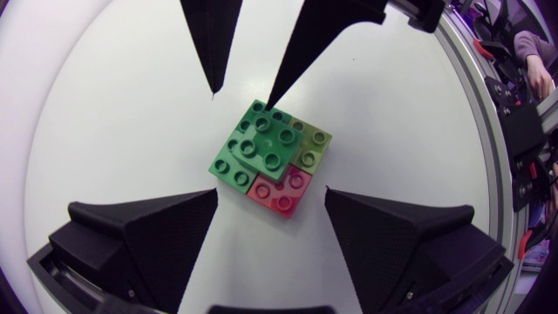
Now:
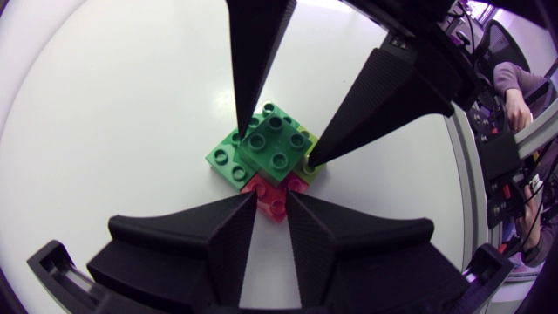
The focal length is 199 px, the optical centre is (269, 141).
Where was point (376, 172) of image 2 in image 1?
[391, 149]
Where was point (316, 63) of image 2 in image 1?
hidden
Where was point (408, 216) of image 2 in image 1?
[427, 196]
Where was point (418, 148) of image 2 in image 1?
[436, 123]
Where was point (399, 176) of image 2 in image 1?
[417, 153]
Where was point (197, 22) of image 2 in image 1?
hidden
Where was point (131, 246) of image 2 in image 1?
on the gripper
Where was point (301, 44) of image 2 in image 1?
hidden
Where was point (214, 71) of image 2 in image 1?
hidden
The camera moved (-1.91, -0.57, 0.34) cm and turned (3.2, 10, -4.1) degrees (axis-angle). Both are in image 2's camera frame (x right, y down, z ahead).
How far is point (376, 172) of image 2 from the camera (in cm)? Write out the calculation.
In image 1: (391, 149)
Lens distortion: too large to triangulate
Estimated depth ~ 15.2 cm
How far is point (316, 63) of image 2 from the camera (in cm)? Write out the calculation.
In image 1: hidden, so can't triangulate
Estimated depth ~ 19.5 cm
